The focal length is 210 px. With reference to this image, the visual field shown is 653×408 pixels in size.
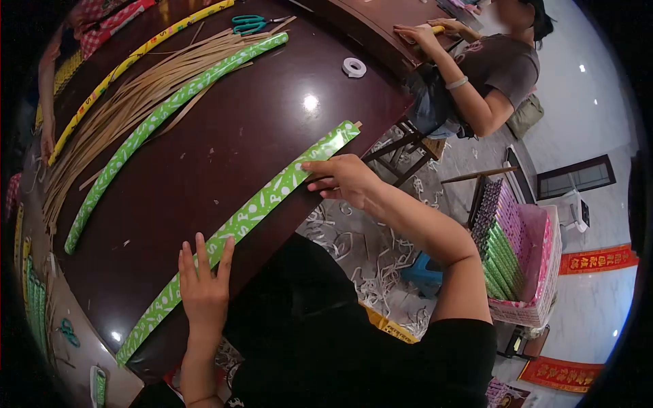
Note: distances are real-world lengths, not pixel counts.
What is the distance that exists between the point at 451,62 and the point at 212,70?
536 mm

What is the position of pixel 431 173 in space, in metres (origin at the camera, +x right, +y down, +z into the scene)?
(0.795, -0.238, 1.417)

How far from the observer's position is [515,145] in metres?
2.05

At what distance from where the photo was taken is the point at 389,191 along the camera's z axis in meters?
0.28

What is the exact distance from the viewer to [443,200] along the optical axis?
1443mm

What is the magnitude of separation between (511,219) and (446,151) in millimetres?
856

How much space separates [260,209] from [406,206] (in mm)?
209

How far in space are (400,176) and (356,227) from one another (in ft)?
1.29

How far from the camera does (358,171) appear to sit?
28.6 cm

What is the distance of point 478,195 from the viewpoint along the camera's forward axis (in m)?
1.01

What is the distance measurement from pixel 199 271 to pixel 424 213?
0.34m

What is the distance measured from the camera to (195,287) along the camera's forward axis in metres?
0.22

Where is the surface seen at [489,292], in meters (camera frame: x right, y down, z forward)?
(0.797, 0.427, 0.719)

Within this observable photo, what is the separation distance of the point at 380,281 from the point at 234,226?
1.13 m

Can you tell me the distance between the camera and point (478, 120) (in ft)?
1.29

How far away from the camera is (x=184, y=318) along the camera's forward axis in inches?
9.00

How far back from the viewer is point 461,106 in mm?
408

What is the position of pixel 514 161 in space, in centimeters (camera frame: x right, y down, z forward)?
(242.4, -55.5, 182.5)
